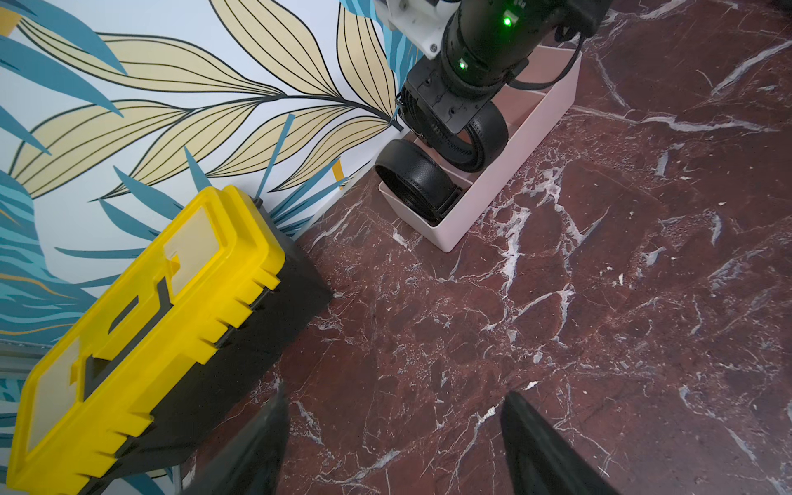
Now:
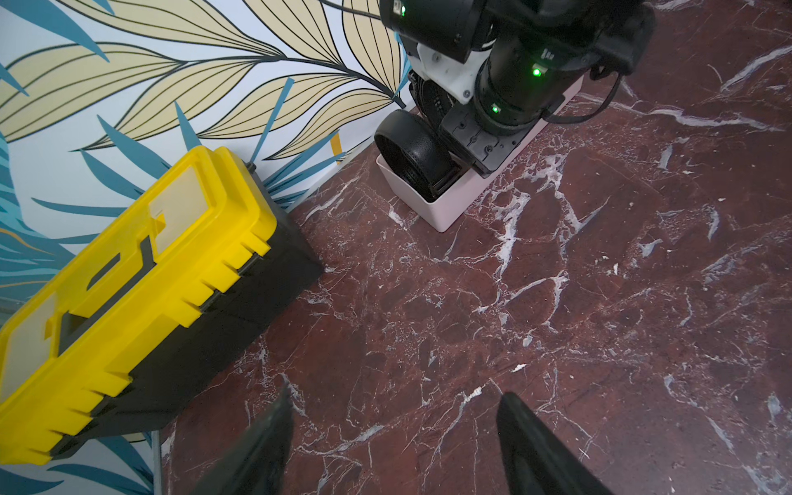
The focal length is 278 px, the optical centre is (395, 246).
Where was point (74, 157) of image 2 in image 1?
[93, 206]
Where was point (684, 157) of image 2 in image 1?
[681, 163]
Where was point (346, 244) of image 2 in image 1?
[353, 268]
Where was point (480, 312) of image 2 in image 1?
[489, 330]
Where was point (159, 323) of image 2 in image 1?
[177, 362]
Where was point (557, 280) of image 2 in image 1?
[563, 294]
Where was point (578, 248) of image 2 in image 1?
[582, 261]
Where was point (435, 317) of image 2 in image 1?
[445, 338]
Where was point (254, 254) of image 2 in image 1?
[264, 288]
